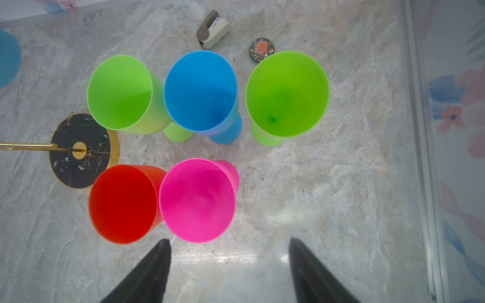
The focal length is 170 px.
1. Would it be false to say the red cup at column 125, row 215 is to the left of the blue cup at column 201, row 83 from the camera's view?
no
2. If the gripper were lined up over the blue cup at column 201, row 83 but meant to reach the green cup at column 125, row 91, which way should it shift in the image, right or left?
left
